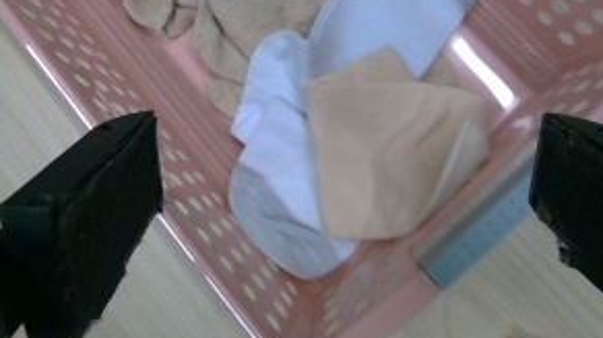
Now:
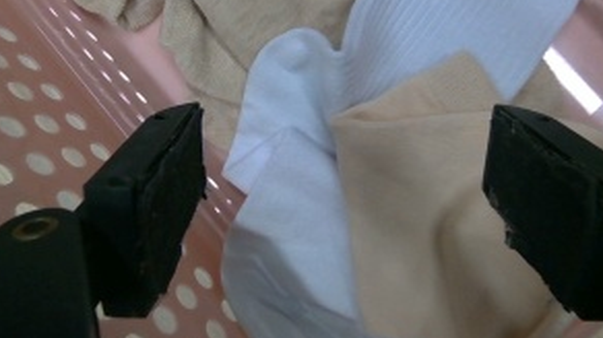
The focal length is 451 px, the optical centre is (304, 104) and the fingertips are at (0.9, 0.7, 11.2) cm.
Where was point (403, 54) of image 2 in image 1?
[349, 47]
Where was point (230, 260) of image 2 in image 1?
[235, 188]
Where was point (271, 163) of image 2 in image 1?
[263, 121]
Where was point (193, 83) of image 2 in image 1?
[213, 69]
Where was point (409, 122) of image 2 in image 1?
[353, 87]
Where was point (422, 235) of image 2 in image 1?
[363, 163]
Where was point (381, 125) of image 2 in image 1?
[335, 87]
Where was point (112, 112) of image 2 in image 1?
[152, 92]
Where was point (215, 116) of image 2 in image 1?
[225, 93]
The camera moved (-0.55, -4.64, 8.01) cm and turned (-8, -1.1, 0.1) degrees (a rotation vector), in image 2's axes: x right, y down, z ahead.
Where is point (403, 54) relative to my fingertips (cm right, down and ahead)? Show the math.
Match in image 1: (349, 47)
Lens distortion: small
With the camera's turn undone = (349, 47) rotated by (8, 1.1, -0.1) degrees = (359, -19)
Disparity in y = -19 - 54 = -73 px
Pixels from centre = -19 - 104 = -123 px
Depth = (focal length · move down - pixels from centre · move ahead) / disparity = (451 · (-4.64) - (-123) · 8.01) / (-73) = (-2092.64 - (-985.23)) / (-73) = -1107.41 / (-73) = 15.2 cm
Right of the camera = (x - centre x) · depth / focal length = (403 - 304) · 15.2 / 451 = 3.3 cm
Down from the camera = (y - centre y) · depth / focal length = (54 - 104) · 15.2 / 451 = -1.7 cm
From the fingertips = (right, down, depth) - fingertips = (3.3, -1.7, 15.2) - (0.9, 0.7, 11.2) = (2.4, -2.4, 4.0) cm
Between the fingers? no
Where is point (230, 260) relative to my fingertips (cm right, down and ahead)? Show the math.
Match in image 1: (235, 188)
Lens distortion: small
With the camera's turn undone = (235, 188) rotated by (8, 1.1, -0.1) degrees = (245, 124)
Disparity in y = 124 - 260 = -136 px
Pixels from centre = 124 - 104 = 20 px
Depth = (focal length · move down - pixels from centre · move ahead) / disparity = (451 · (-4.64) - 20 · 8.01) / (-136) = (-2092.64 - 160.2) / (-136) = -2252.84 / (-136) = 16.6 cm
Right of the camera = (x - centre x) · depth / focal length = (230 - 304) · 16.6 / 451 = -2.7 cm
Down from the camera = (y - centre y) · depth / focal length = (260 - 104) · 16.6 / 451 = 5.7 cm
From the fingertips = (right, down, depth) - fingertips = (-2.7, 5.7, 16.6) - (0.9, 0.7, 11.2) = (-3.6, 5.0, 5.4) cm
Between the fingers? no
